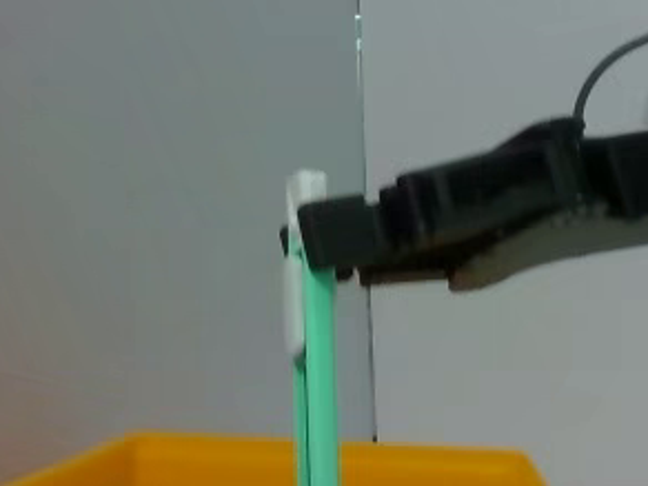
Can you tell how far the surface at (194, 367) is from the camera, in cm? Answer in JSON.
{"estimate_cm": 70.9}
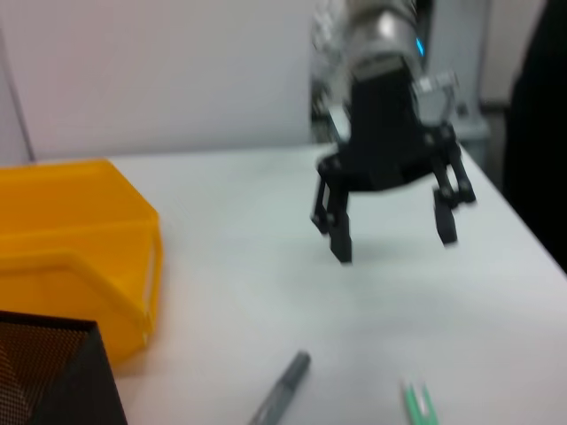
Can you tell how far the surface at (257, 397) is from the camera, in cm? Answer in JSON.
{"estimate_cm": 37.1}
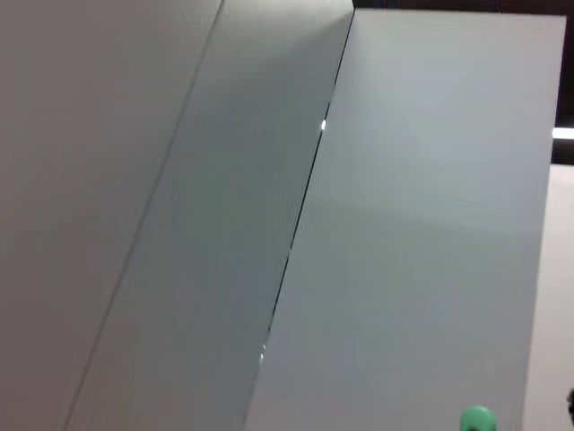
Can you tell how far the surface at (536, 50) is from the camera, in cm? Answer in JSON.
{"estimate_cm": 100.4}
